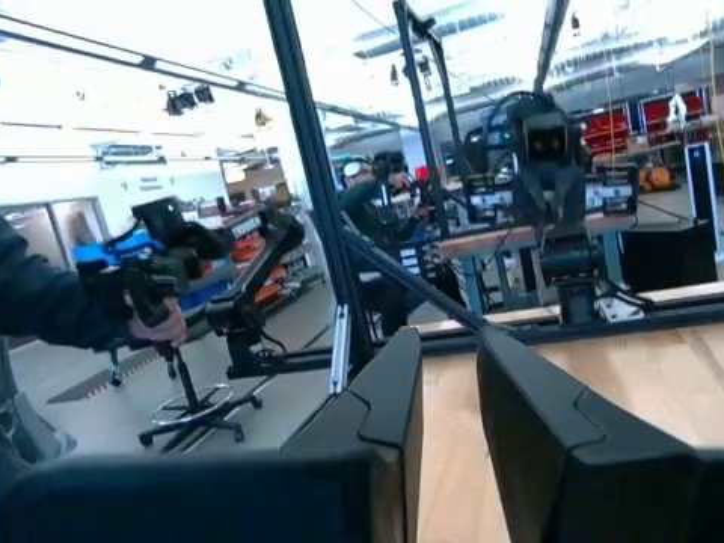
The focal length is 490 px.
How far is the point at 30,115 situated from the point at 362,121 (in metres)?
2.89

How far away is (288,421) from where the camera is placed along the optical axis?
2.75 metres

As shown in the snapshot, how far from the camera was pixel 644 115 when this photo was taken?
4.37 meters

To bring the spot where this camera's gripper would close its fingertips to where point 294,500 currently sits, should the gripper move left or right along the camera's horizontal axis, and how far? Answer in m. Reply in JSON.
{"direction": "left", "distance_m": 0.023}

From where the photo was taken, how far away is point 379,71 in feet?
15.81

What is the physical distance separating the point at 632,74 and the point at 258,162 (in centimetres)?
371.0

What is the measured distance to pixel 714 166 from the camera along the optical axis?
347.4cm

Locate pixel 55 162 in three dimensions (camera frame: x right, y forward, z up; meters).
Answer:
(-2.749, 4.603, 0.983)

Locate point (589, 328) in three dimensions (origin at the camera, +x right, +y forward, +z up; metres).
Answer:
(0.337, 0.706, -0.084)

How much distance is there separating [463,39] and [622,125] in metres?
1.68

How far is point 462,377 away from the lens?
68.8 centimetres

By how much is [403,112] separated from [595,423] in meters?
5.12

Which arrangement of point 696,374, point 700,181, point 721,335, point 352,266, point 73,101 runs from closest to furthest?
point 696,374 < point 721,335 < point 352,266 < point 700,181 < point 73,101

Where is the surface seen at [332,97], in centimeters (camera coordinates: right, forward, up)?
(-27.7, 479.7, 168.4)

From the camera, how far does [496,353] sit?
0.09 metres

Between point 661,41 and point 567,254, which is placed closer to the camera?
point 567,254

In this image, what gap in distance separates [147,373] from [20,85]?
2.65 meters

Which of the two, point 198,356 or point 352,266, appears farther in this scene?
point 198,356

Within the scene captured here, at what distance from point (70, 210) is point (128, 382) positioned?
71.12 inches

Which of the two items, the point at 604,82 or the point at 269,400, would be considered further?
the point at 604,82

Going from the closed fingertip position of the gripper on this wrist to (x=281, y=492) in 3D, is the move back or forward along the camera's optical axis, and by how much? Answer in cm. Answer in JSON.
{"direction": "back", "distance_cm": 7.1}

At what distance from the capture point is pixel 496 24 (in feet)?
14.66

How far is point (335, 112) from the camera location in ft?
15.79

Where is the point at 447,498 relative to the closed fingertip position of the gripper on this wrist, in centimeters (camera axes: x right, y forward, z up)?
(5.8, 32.5, -18.4)

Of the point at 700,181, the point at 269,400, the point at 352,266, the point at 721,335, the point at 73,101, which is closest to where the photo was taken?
the point at 721,335

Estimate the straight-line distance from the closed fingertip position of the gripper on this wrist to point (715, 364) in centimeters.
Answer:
58.7

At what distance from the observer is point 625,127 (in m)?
4.42
